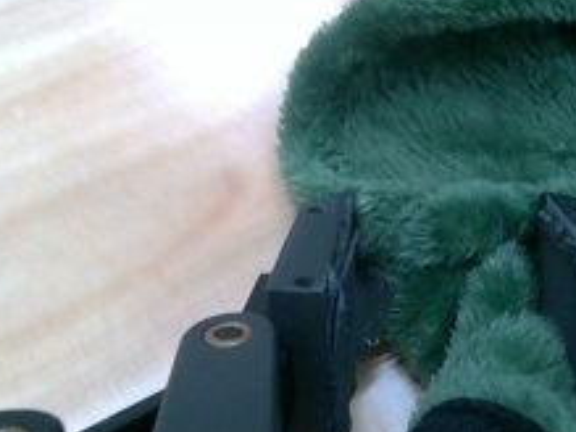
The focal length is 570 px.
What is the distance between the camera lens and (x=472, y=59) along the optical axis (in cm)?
10.7

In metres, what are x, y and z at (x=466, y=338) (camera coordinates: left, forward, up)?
(-0.028, 0.084, -0.019)

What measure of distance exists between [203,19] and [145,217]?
0.058m

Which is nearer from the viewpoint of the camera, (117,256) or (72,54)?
(117,256)

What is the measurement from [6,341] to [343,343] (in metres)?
0.070

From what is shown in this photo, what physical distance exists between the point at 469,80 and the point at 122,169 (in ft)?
0.251

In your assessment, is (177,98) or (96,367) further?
(177,98)

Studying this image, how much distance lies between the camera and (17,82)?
0.491ft

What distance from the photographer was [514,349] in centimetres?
7.9

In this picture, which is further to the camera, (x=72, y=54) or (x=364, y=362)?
(x=72, y=54)

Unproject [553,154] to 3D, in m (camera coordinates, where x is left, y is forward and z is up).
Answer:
(-0.050, 0.101, 0.012)

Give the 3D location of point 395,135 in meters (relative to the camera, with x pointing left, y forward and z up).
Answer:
(-0.020, 0.106, 0.015)

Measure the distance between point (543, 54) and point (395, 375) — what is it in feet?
0.225

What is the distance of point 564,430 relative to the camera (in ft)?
0.227

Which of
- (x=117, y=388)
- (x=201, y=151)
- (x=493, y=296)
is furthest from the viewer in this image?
(x=201, y=151)

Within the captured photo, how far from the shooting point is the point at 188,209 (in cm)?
12.5

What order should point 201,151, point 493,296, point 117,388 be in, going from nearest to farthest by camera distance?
point 493,296, point 117,388, point 201,151

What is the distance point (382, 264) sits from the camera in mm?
95

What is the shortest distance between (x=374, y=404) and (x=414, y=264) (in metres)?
0.024

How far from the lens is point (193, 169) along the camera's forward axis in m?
0.130

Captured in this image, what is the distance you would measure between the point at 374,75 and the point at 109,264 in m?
0.065

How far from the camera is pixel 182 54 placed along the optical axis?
0.148 metres

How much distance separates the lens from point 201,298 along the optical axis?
114 mm
